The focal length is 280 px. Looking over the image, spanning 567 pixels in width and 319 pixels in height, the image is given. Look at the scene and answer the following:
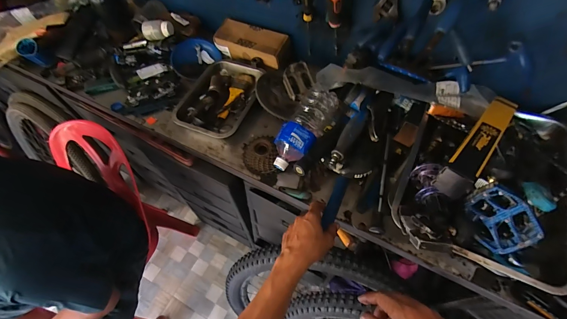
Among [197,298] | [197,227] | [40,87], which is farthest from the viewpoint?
[197,227]

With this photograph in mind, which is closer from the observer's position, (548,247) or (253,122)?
(548,247)

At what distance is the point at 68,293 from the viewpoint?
0.636 metres

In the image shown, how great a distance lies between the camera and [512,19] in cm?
50.8

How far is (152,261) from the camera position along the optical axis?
4.412 feet

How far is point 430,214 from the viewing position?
0.492 m

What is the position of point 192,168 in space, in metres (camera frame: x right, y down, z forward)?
(-0.263, 0.025, 0.803)

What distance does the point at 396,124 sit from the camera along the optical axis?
68.9 cm

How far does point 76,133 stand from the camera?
0.878m

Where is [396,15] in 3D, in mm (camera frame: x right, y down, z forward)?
(248, -317, 613)

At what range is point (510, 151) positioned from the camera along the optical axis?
57.4 centimetres

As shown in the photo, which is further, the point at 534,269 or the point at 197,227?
the point at 197,227

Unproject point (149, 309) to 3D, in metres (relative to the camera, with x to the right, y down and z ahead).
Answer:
(-0.599, 0.669, 1.242)

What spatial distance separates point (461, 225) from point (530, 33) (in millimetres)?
376

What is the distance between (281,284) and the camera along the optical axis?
42.3 centimetres

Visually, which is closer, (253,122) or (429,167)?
(429,167)

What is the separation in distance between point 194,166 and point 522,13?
797mm

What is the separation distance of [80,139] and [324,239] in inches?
33.88

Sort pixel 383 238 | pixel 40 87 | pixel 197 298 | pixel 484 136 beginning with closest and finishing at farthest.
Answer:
pixel 484 136 → pixel 383 238 → pixel 40 87 → pixel 197 298

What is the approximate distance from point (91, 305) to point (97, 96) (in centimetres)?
55.3

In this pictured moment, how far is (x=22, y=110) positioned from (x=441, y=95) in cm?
150.7

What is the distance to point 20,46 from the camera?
0.779 metres

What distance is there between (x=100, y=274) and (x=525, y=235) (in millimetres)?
898
